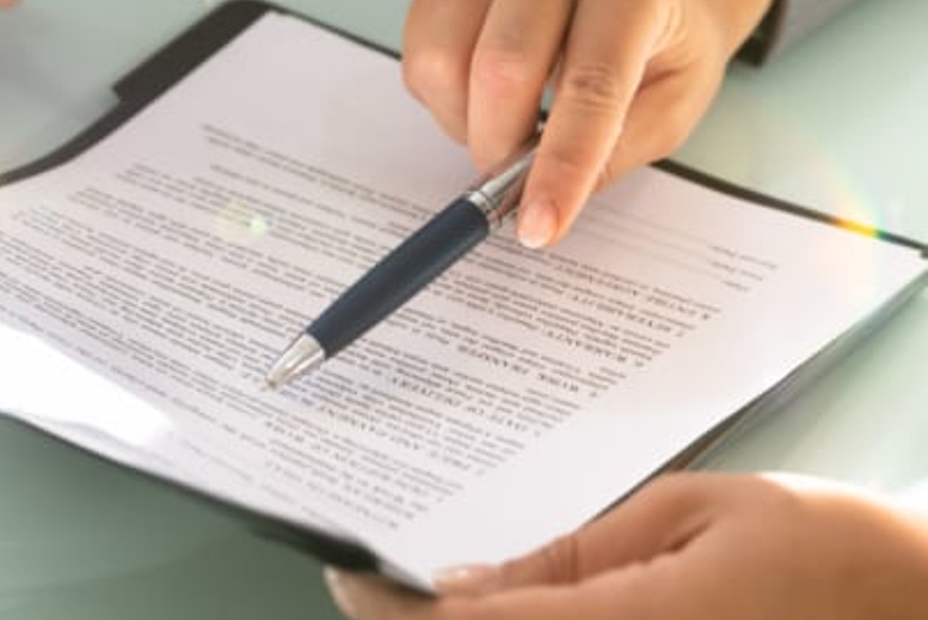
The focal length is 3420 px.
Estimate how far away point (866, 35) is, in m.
1.042
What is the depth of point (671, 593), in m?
0.767
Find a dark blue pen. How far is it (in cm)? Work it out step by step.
Location: (406, 268)
Opposite edges: (268, 386), (535, 150)
Size in pixels = sqrt((535 - 268)^2 + (386 - 150)^2) = 356 px
Actual size ≈ 9.2 cm
Depth = focal length * actual size / size in pixels = 3420 * 9.2 / 356 = 88.4 cm
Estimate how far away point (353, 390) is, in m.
0.857
